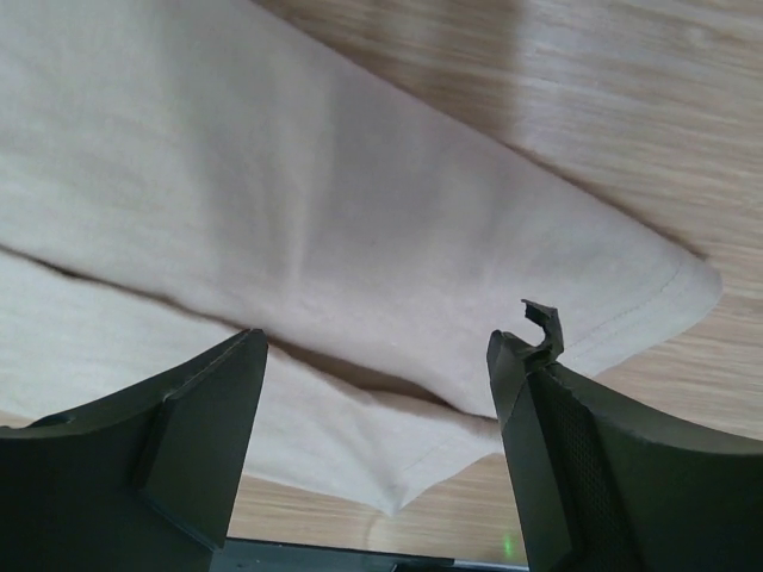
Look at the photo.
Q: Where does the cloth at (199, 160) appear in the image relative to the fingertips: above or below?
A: Above
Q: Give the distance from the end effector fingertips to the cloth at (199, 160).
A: About 7.7 centimeters
